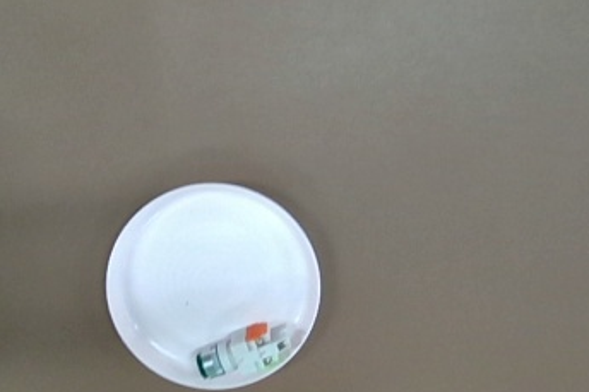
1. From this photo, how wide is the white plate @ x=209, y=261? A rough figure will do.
The span of the white plate @ x=209, y=261 from edge to edge is 18 cm.
